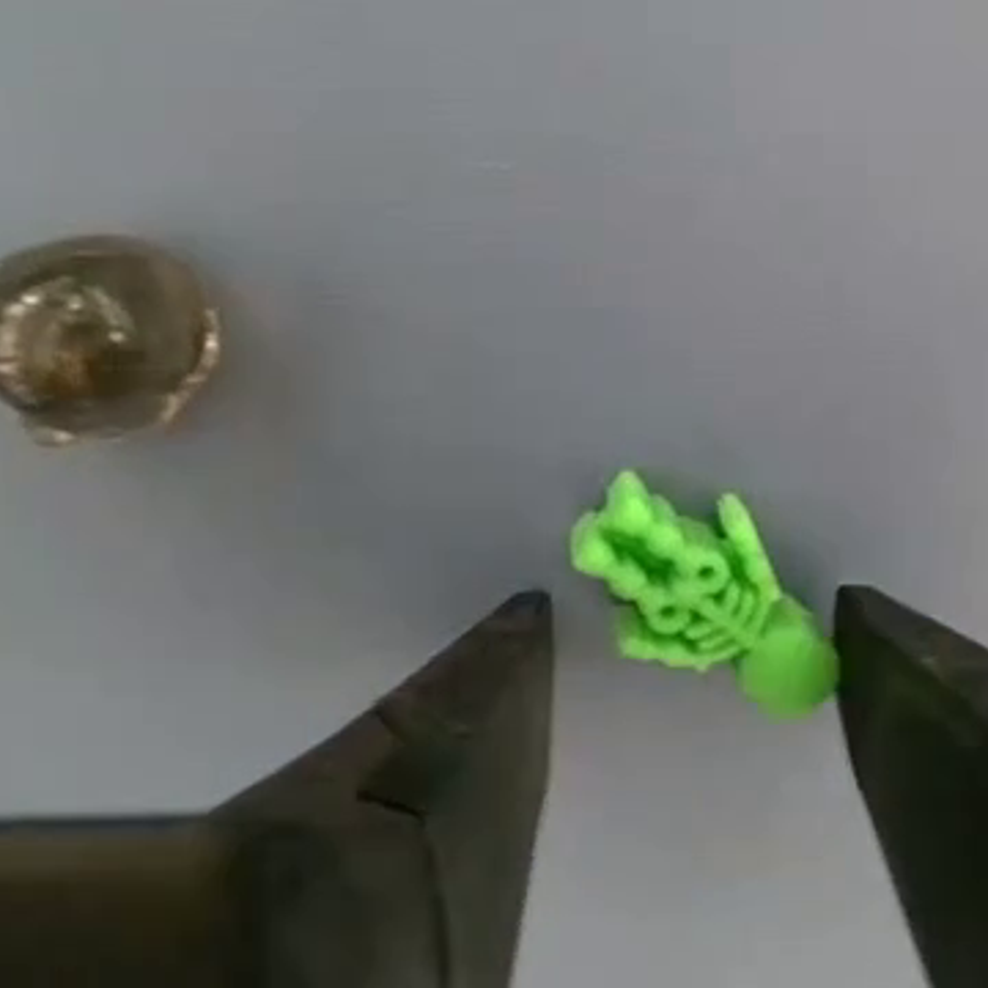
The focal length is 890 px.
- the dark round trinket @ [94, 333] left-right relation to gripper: Left.
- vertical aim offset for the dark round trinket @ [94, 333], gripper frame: Up 4.1 centimeters.
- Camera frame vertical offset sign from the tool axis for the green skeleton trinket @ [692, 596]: Up.
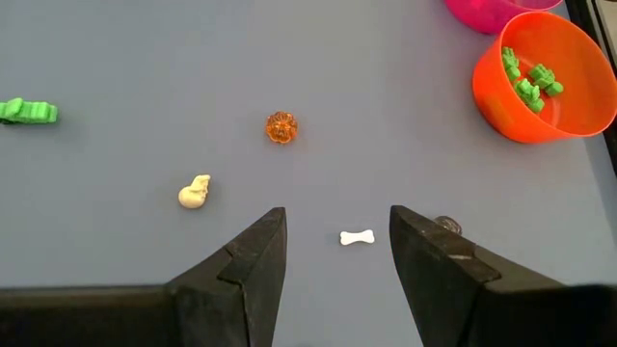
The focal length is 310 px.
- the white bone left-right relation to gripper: Right.
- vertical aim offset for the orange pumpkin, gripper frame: Up 0.6 centimeters.
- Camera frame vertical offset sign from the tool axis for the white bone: Down.
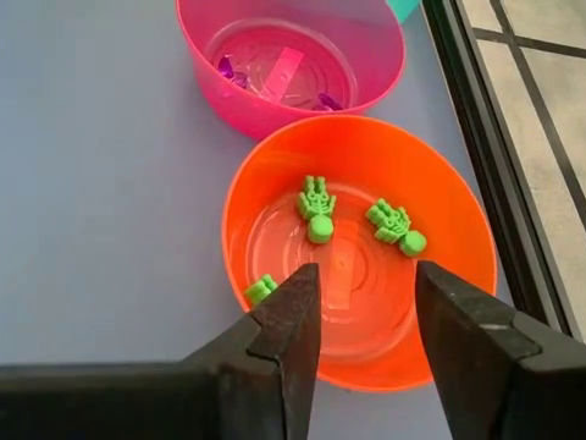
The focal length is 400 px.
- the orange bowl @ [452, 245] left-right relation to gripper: Right.
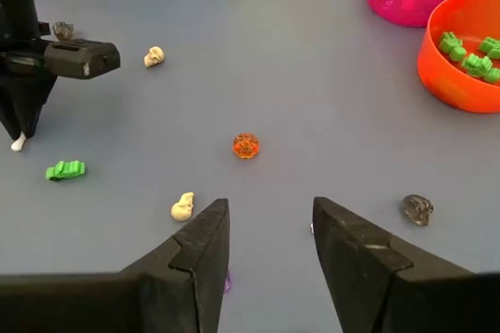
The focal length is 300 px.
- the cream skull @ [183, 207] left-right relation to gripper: Left.
